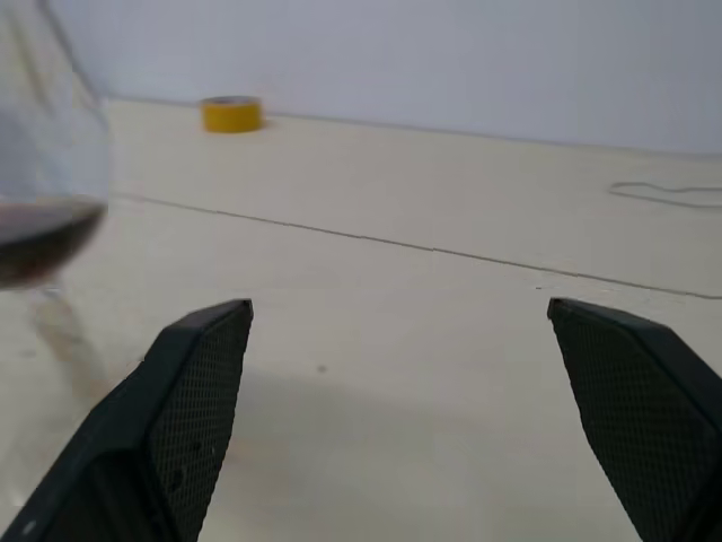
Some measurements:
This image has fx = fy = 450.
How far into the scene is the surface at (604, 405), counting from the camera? 0.080 m
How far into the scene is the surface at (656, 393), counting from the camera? 0.066 m
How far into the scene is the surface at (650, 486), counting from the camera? 0.068 m
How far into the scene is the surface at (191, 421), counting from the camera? 0.067 m
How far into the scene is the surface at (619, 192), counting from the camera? 0.439 m
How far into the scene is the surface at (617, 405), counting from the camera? 0.076 m
